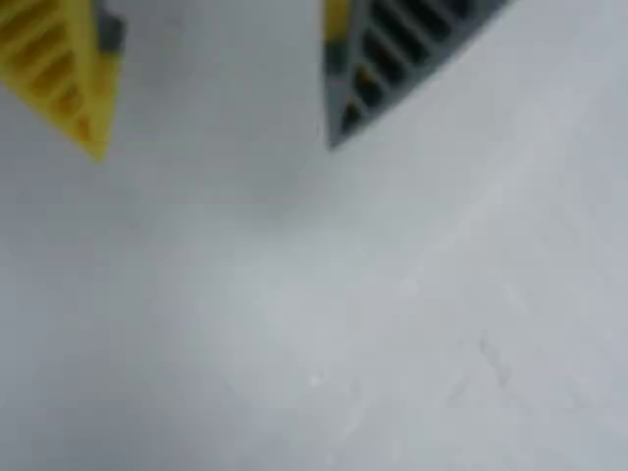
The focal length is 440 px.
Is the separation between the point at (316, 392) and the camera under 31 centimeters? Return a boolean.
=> true
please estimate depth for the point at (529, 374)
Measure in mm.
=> approximately 181 millimeters
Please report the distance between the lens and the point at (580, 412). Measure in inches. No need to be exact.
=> approximately 7 inches
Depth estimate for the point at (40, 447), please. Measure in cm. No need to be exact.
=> approximately 15 centimeters
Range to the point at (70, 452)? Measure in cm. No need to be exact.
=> approximately 15 centimeters
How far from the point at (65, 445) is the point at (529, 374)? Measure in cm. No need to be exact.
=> approximately 18 centimeters
